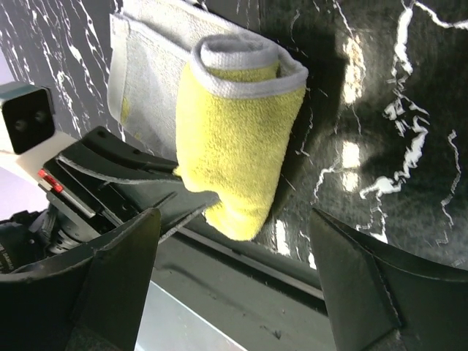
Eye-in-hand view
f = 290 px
> How far forward is the yellow towel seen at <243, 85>, measured from the fingertips along where the gripper points?
about 3.6cm
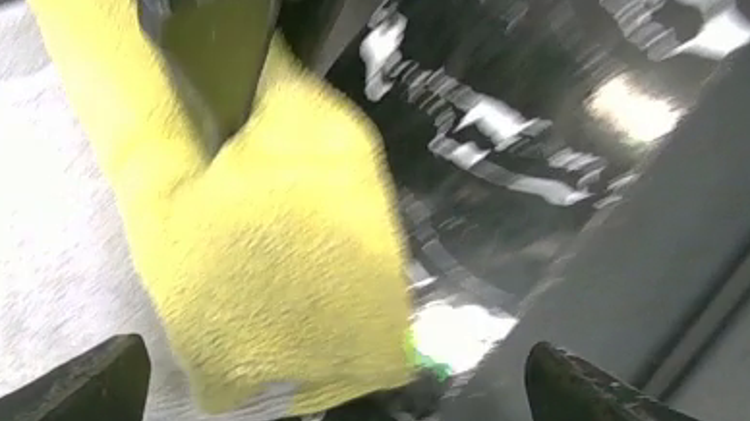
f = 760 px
> How far forward is the yellow towel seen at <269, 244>, measured from the fingertips along where the gripper points?
about 2.5cm
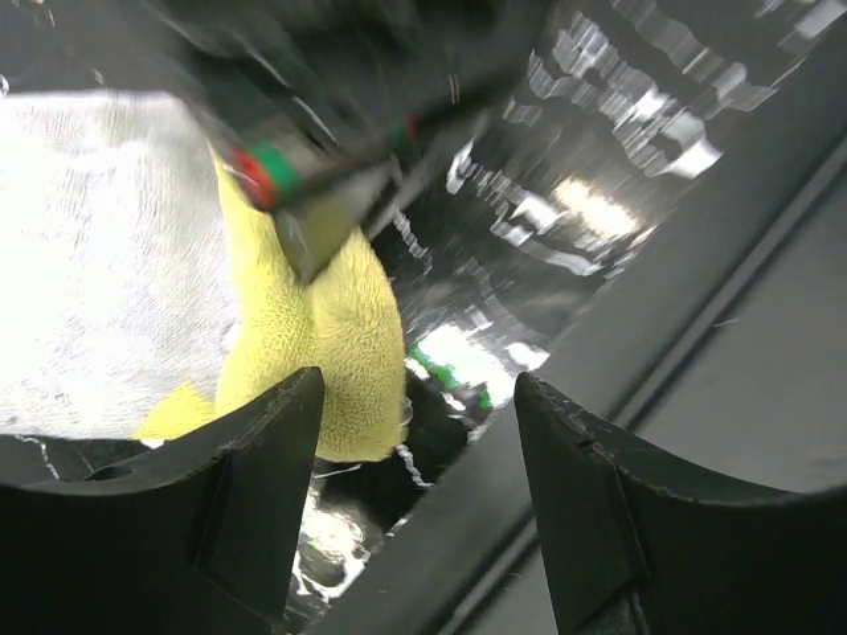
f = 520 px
> How far forward is the yellow towel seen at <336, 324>, measured from the fingertips along where the gripper points?
about 1.9cm
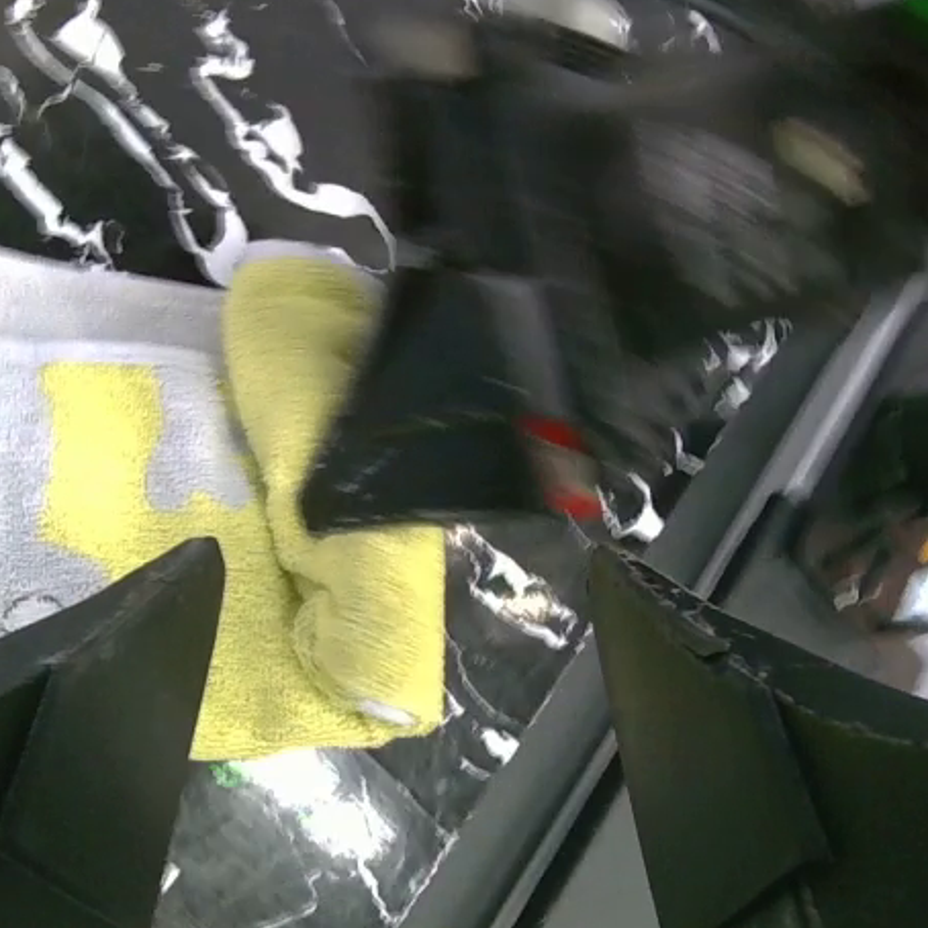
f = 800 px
> How far forward is the yellow towel seen at <328, 655>, measured from the fingertips along where the gripper points?
about 1.3cm
